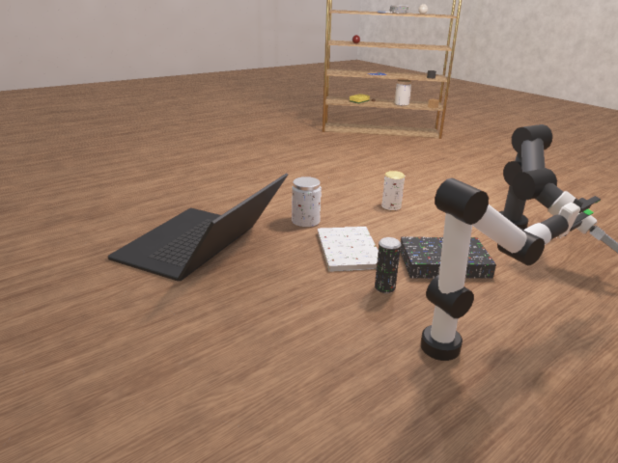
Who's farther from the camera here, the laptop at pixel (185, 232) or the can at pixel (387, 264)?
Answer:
the laptop
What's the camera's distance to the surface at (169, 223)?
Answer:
1.49 meters
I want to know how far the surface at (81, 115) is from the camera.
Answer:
2.64 meters
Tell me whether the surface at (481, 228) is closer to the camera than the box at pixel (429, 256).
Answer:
yes
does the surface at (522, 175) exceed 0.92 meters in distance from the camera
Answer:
yes
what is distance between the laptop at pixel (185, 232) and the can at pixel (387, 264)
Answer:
0.62 meters
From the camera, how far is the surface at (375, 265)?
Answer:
1.30 meters
